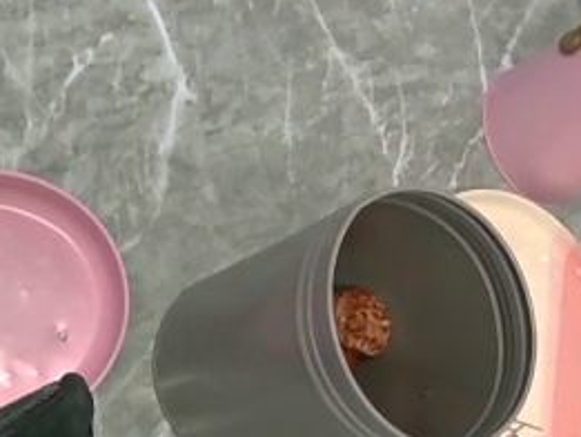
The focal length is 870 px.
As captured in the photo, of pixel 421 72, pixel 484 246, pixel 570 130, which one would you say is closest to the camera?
pixel 484 246

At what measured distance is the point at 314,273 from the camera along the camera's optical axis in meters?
0.317

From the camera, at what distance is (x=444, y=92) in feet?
1.938

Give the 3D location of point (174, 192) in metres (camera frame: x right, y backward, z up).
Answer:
(-0.059, -0.464, 0.012)

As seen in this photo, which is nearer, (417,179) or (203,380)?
(203,380)

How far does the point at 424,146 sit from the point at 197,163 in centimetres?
16.5

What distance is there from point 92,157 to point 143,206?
0.034 meters

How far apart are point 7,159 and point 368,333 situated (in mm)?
190

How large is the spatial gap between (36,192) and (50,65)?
82 mm

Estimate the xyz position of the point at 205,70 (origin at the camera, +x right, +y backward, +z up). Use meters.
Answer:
(-0.045, -0.495, 0.080)

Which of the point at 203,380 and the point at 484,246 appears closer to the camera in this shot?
the point at 484,246

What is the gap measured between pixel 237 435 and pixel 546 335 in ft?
0.874

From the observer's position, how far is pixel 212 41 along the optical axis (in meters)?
0.503

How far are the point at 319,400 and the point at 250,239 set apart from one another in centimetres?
17.4

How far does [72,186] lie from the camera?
436 mm

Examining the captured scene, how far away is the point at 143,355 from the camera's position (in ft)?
1.409

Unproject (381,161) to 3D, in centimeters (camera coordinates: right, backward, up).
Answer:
(5.7, -54.5, 3.5)

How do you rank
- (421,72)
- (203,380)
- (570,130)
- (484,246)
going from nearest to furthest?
(484,246), (203,380), (570,130), (421,72)

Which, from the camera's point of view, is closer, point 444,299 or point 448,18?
point 444,299

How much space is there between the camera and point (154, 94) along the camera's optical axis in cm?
47.4

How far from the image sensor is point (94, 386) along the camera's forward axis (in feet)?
1.228

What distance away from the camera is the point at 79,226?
1.317 ft

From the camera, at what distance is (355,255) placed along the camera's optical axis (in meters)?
0.411
